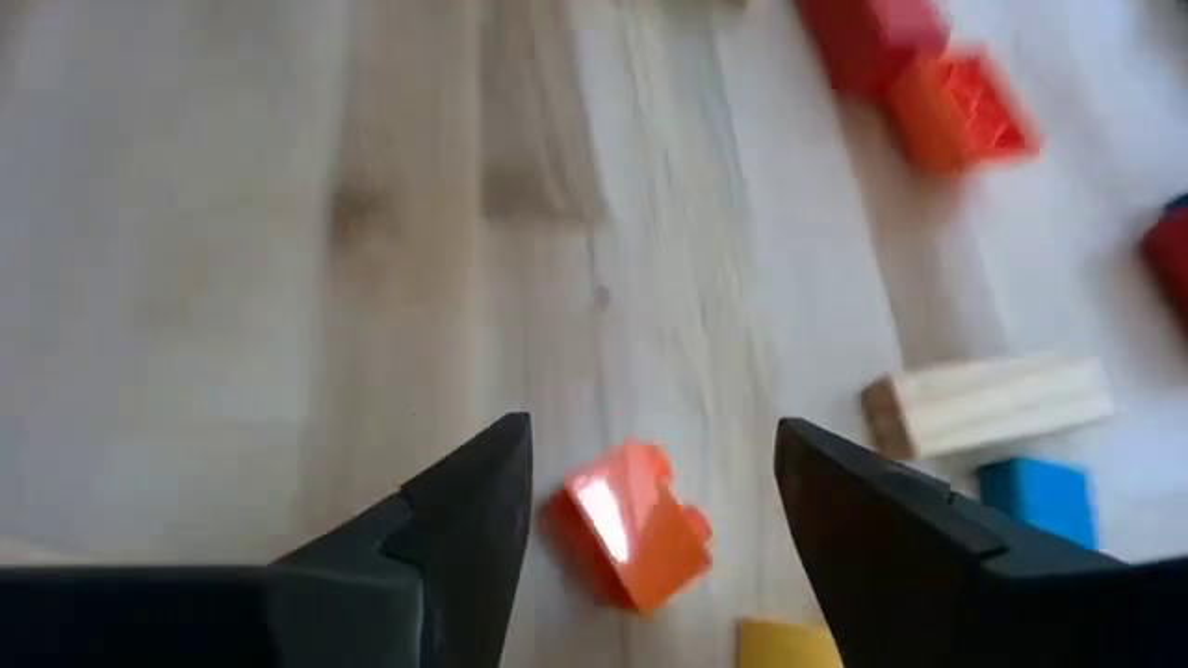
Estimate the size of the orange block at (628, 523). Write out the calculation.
True size ~ 3.4 cm
Endpoints: (590, 466), (674, 593)
Size in pixels = sqrt((674 - 590)**2 + (593 - 466)**2) = 152 px
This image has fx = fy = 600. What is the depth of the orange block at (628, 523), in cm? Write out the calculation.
Depth = focal length * true size / size in pixels = 600 * 3.4 / 152 = 13.4 cm
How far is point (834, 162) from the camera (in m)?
0.219
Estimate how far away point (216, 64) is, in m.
0.184
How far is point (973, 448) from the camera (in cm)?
18.3
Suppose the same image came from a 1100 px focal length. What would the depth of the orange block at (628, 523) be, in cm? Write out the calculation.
Depth = focal length * true size / size in pixels = 1100 * 3.4 / 152 = 24.6 cm
